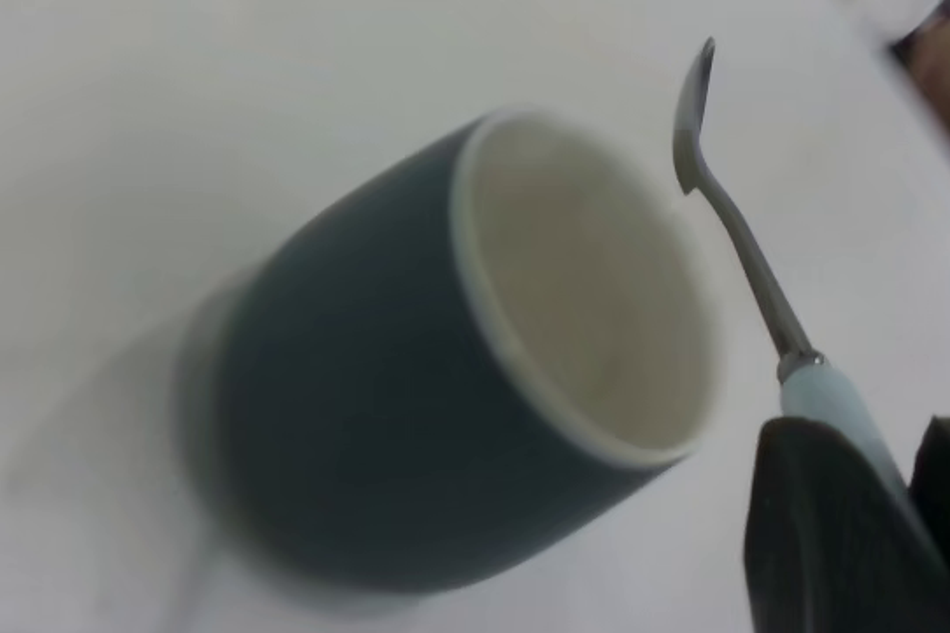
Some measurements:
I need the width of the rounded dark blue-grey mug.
11.8 cm
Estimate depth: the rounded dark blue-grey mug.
20.4 cm
